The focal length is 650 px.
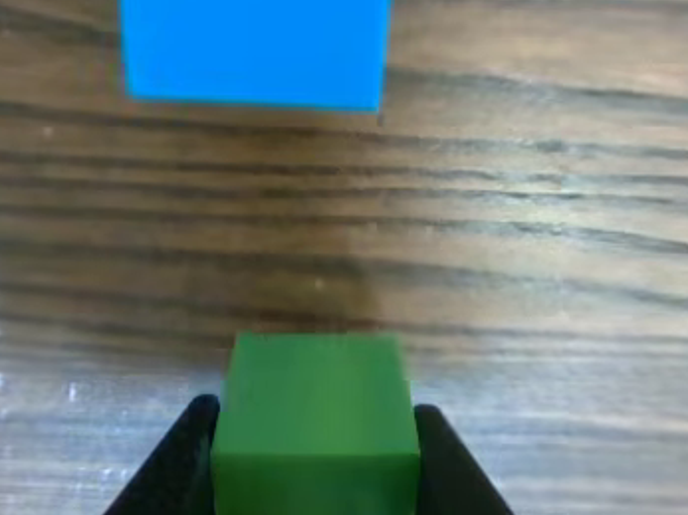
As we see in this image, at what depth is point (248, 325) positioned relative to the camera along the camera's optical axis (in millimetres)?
108

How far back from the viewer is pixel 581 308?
11.1 centimetres

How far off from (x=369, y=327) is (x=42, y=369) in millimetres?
57

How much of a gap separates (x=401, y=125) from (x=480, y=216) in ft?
0.07

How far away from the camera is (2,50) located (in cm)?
8.5

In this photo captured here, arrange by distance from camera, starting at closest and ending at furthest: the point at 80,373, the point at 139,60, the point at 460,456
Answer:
the point at 139,60 → the point at 460,456 → the point at 80,373

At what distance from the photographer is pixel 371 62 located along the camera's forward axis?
0.06 meters

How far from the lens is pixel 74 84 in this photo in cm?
8.8

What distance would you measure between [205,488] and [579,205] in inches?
2.71

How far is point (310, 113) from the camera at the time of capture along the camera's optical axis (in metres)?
0.09

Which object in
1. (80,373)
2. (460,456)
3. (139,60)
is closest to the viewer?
(139,60)

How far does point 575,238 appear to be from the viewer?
10.5 cm

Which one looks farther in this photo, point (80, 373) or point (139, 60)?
point (80, 373)

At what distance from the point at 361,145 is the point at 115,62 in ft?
0.12

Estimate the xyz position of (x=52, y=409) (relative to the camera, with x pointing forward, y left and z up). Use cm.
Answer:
(11.4, 5.2, -2.7)

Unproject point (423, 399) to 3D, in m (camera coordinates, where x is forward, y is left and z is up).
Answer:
(0.118, -0.014, -0.025)

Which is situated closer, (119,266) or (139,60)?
(139,60)

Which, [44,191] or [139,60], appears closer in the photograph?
[139,60]

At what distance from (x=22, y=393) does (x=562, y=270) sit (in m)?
0.10

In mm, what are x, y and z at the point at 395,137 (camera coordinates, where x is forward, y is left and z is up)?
(95, -7, 18)

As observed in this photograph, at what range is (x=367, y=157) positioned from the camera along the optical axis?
0.316ft

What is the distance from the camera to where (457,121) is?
0.09 meters

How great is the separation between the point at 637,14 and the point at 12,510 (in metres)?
0.14
